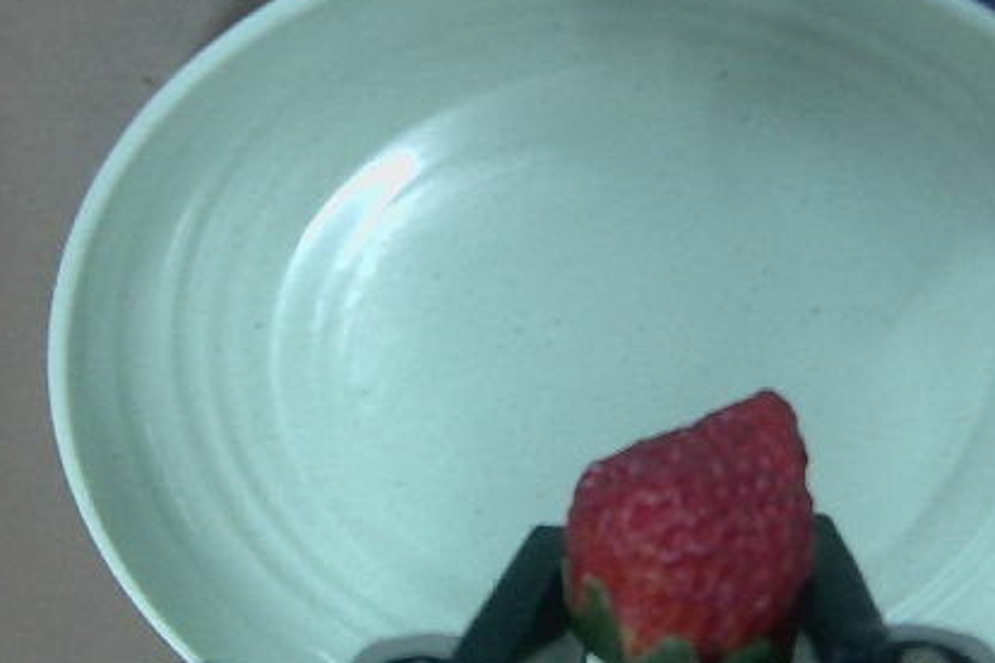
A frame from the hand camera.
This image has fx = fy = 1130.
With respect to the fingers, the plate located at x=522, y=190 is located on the left.
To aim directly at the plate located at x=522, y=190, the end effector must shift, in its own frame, up.
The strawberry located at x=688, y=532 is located 3.3 centimetres from the end effector's fingertips.
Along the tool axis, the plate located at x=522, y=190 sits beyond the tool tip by 3.8 centimetres.
